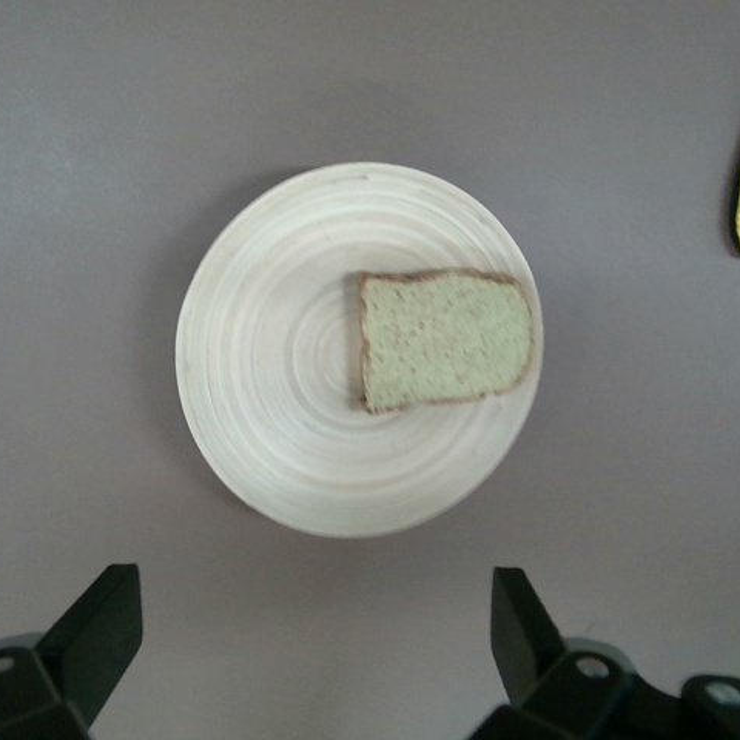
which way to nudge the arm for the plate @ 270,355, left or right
The answer is left.
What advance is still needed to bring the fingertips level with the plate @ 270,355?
Close to 32 cm.
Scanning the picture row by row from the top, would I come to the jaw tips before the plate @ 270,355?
No.
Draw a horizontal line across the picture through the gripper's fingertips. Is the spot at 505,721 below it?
Yes.
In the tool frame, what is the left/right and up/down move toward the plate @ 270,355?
It's 6 cm to the left and 5 cm up.
